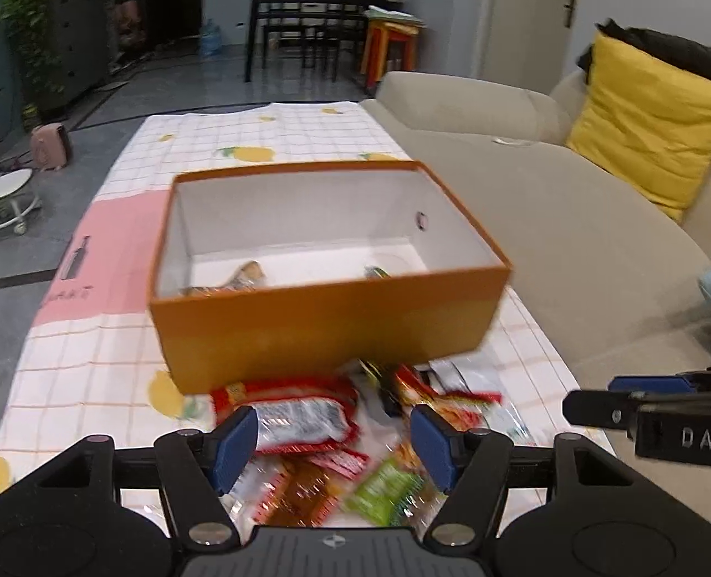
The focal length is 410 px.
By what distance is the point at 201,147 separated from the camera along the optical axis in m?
0.76

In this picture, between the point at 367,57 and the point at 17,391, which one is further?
the point at 367,57

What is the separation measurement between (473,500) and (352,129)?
910 millimetres

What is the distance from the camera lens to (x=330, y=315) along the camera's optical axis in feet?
1.02

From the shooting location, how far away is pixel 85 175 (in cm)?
152.7

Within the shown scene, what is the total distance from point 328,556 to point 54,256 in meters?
1.42

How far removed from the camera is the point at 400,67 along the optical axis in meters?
2.57

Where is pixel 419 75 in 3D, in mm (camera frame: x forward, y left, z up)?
(1090, -193, 628)

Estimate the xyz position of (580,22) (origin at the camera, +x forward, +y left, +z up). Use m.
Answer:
(1.262, -0.942, 1.117)

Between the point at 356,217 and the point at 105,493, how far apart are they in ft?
1.54

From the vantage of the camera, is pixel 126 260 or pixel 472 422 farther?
pixel 126 260

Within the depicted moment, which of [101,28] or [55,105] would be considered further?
[101,28]

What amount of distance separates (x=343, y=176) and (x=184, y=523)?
444 mm

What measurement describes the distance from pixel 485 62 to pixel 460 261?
2.50 metres

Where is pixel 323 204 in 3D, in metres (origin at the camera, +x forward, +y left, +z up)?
(0.484, 0.038, 0.101)

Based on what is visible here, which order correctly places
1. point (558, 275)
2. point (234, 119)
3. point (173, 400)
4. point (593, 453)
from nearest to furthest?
1. point (593, 453)
2. point (173, 400)
3. point (558, 275)
4. point (234, 119)

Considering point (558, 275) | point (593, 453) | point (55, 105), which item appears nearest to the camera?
point (593, 453)

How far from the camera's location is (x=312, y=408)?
0.30 metres

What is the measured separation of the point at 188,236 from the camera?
0.46 m

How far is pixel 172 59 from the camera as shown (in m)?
3.81

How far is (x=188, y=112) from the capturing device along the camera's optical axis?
227.2 cm

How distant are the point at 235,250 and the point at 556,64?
2.93 m

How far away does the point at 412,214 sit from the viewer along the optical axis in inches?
20.39
